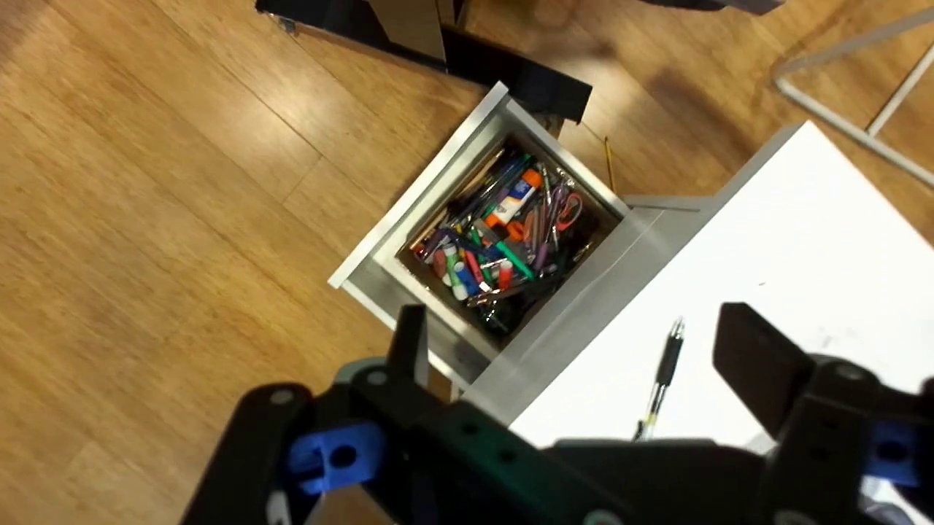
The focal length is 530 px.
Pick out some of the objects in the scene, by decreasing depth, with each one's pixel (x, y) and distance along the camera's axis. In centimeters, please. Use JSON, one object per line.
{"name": "open drawer", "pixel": [374, 273], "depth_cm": 79.0}
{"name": "red scissors", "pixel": [571, 209], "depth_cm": 73.0}
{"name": "glue stick", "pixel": [524, 188], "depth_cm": 72.7}
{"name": "black pen", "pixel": [667, 366], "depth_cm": 41.3}

